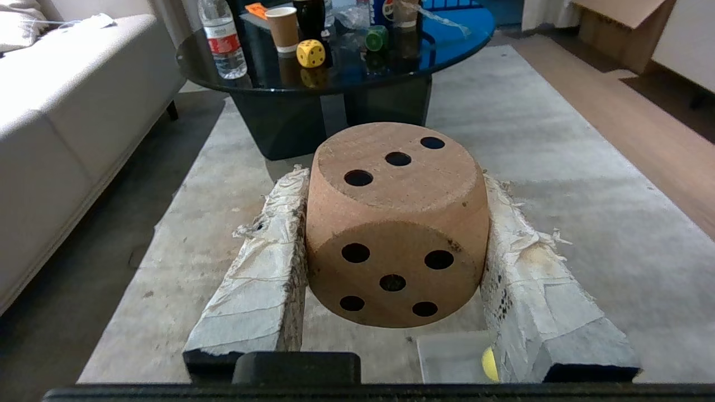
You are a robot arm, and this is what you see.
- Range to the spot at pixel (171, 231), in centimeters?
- roughly 111 cm
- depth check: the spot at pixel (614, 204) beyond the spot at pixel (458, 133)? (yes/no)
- no
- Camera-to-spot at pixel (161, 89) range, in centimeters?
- roughly 139 cm
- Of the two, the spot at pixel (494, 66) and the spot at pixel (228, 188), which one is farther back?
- the spot at pixel (494, 66)
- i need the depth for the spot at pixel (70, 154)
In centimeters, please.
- roughly 95 cm
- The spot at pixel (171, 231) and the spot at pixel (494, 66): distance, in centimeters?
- roughly 163 cm
